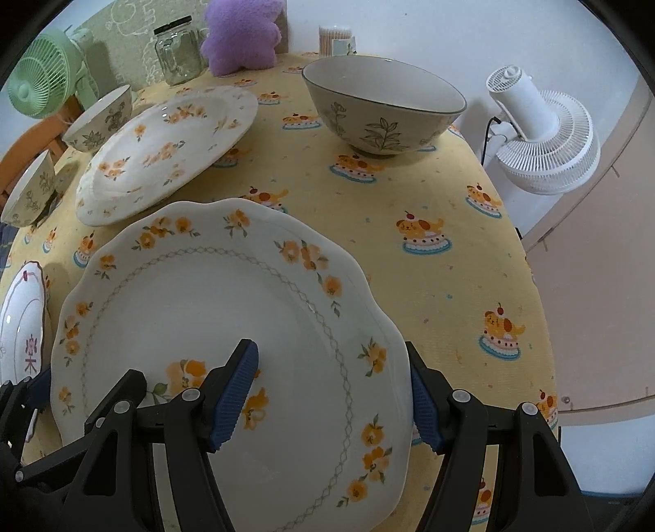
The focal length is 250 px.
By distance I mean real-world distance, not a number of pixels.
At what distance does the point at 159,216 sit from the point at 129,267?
40mm

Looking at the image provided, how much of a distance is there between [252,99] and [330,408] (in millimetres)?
256

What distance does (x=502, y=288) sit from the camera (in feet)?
0.49

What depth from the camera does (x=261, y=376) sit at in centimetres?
12.2

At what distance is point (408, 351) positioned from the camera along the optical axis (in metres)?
0.10

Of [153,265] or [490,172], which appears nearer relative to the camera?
[153,265]

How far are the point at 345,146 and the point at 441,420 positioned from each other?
8.38 inches

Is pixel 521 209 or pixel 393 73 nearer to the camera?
pixel 393 73

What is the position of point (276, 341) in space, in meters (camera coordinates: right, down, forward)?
(-0.026, 0.032, 0.128)

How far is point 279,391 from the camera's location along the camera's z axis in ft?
0.39

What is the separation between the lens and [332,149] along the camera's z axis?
198mm

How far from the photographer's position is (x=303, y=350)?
12.4cm

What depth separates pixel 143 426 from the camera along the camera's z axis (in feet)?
0.19

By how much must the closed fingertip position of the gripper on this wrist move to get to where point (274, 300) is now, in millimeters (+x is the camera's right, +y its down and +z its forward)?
(-29, -26, 4)

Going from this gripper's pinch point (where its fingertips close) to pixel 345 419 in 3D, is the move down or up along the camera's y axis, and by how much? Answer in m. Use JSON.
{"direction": "down", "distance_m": 0.030}

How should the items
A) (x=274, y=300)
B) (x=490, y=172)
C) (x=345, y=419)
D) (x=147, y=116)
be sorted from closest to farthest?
(x=345, y=419) → (x=274, y=300) → (x=147, y=116) → (x=490, y=172)

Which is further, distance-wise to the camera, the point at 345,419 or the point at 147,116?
the point at 147,116

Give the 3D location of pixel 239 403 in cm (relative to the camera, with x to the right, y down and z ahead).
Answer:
(-3.6, 5.1, 9.1)

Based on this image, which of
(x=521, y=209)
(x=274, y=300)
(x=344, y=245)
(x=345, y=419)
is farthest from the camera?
(x=521, y=209)

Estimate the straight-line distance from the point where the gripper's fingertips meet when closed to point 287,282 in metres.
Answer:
0.04

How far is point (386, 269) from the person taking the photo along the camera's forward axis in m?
0.15

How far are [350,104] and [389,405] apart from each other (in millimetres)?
161

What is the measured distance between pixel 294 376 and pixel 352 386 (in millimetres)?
30

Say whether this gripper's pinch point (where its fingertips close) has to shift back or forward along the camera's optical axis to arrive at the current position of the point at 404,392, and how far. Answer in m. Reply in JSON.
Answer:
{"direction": "back", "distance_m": 0.038}

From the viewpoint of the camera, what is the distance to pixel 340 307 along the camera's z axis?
0.12 metres

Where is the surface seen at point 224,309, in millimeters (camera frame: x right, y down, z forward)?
(-58, 17, 135)

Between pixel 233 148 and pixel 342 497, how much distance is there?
26.6cm
